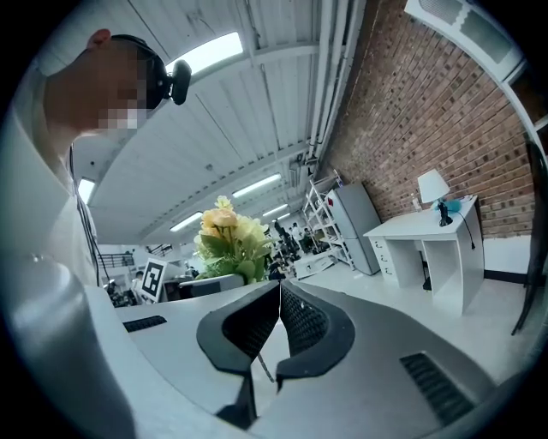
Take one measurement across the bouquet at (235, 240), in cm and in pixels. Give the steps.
Physical span ≈ 12.7 cm
Edge pixels: (197, 235), (272, 245)
Span in pixels = √((272 - 197)² + (245 - 235)²) = 76 px
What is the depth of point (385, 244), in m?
1.171
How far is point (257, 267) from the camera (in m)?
0.198
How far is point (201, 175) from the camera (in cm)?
228.9
